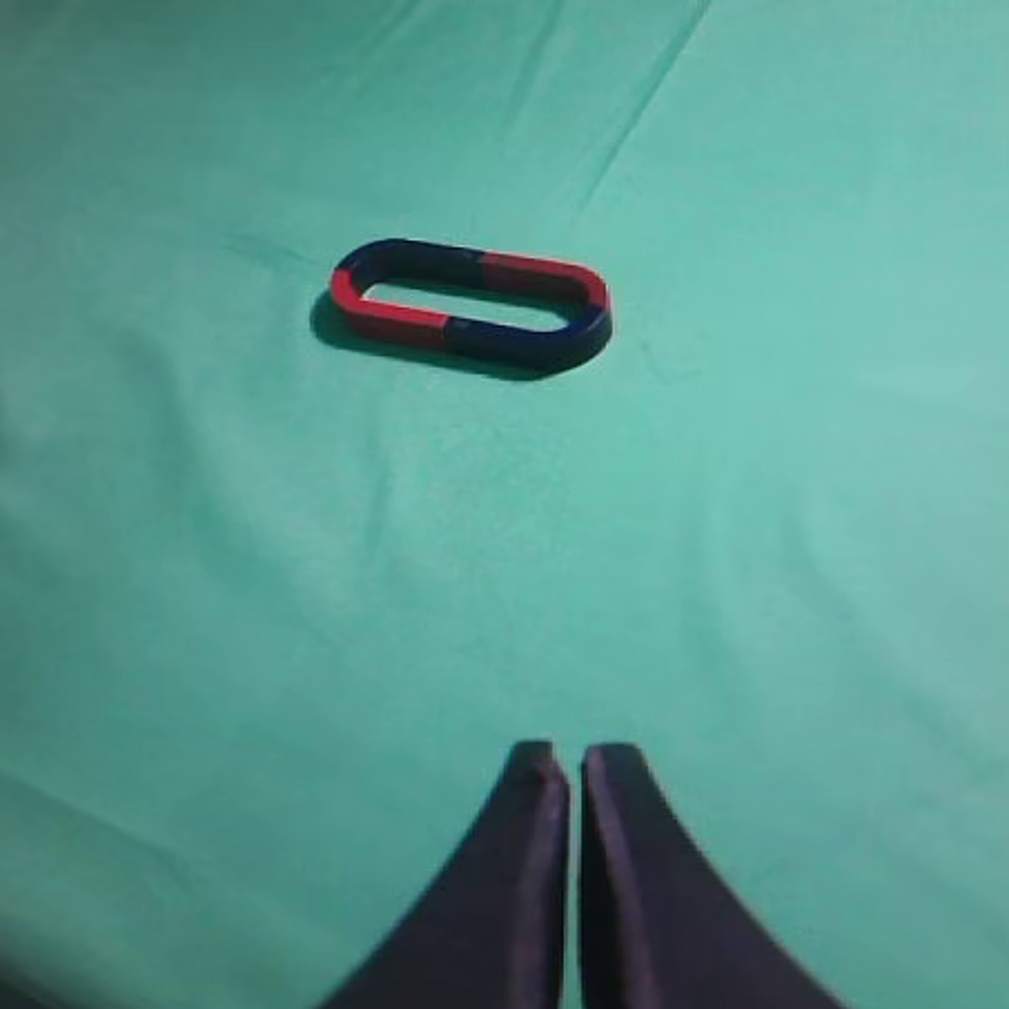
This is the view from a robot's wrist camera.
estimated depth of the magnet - 54.5 centimetres
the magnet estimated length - 14.9 centimetres
